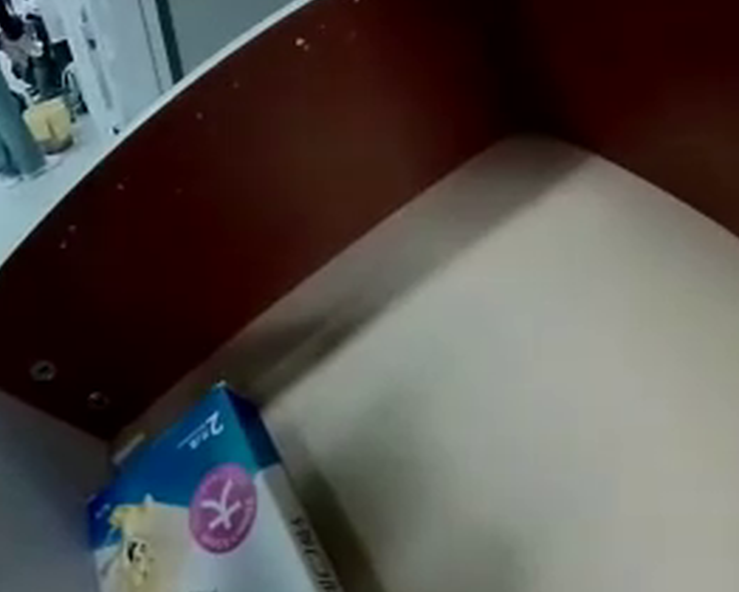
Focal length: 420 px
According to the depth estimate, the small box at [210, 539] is 12.3 centimeters from the camera.
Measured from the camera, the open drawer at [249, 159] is 16.5 centimeters away.
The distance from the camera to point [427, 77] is 18.7 centimeters.
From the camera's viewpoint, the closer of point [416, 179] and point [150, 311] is point [150, 311].
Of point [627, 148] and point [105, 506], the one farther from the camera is point [627, 148].
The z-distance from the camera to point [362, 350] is 17.6 centimeters.
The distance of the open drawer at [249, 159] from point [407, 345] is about 9.5 centimeters.
